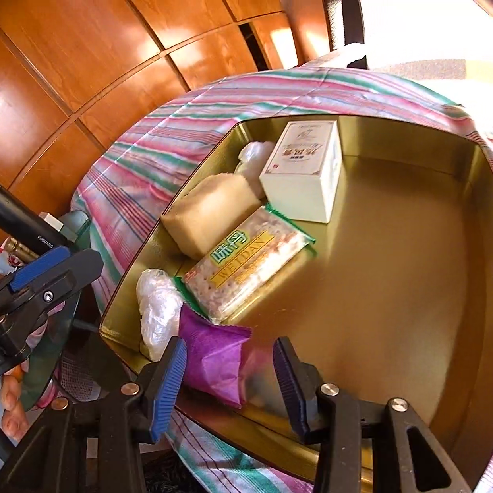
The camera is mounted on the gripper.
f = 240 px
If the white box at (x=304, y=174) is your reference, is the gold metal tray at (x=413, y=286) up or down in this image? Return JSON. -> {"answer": "down"}
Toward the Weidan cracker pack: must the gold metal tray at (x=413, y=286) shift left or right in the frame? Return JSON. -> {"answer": "left"}
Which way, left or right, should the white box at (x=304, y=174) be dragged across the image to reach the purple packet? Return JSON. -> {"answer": "left"}
